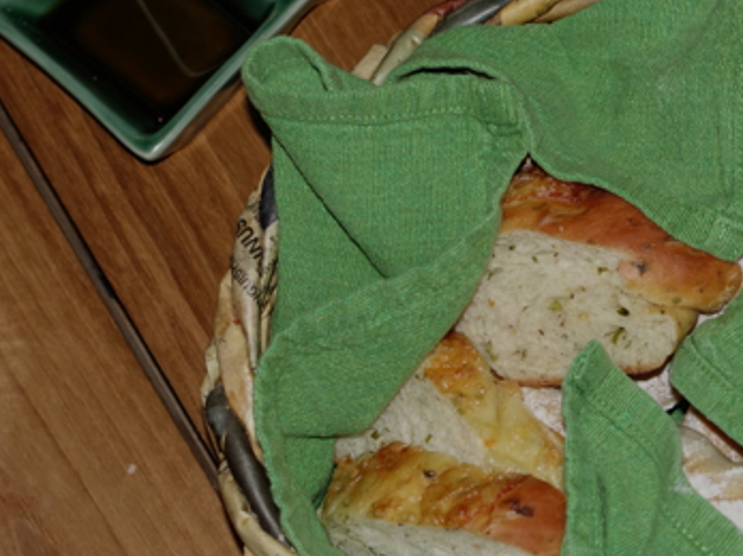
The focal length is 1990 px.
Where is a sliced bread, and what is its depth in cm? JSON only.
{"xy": [450, 542], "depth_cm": 47.8}
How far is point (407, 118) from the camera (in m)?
0.491
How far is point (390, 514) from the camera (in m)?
0.482
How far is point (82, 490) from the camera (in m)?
0.565
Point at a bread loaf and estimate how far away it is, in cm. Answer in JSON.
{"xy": [585, 283], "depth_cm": 50.0}
